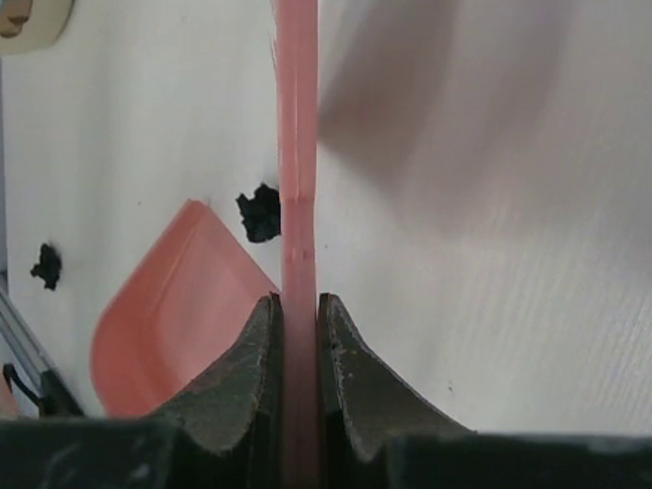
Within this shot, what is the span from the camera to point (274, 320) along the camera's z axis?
12.5 cm

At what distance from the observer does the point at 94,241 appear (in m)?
0.495

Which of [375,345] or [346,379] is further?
[375,345]

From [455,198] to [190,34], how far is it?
0.204 m

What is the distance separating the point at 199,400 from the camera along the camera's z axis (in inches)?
3.33

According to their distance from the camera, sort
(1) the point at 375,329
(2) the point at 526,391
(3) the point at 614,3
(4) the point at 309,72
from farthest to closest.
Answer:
(1) the point at 375,329 → (2) the point at 526,391 → (3) the point at 614,3 → (4) the point at 309,72

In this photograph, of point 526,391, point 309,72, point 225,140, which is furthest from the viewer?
point 225,140

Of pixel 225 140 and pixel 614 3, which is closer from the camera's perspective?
pixel 614 3

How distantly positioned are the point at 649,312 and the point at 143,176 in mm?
333

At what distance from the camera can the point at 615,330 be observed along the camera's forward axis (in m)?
0.188

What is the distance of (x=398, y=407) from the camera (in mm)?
83

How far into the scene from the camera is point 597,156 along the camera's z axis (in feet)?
0.603

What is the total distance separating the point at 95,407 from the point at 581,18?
527 millimetres

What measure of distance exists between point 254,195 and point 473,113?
0.122m

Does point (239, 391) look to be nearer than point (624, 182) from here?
Yes

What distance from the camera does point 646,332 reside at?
7.14 inches

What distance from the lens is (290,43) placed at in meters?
0.139

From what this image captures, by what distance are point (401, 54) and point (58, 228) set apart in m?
0.436

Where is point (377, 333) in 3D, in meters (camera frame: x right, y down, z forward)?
(0.024, 0.040, 0.266)

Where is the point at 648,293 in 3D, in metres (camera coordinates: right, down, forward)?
(0.099, 0.015, 0.179)

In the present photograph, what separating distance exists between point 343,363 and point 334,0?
7.83 inches

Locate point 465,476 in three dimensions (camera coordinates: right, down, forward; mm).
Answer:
(9, 14, 36)

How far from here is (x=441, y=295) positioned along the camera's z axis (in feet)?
0.777
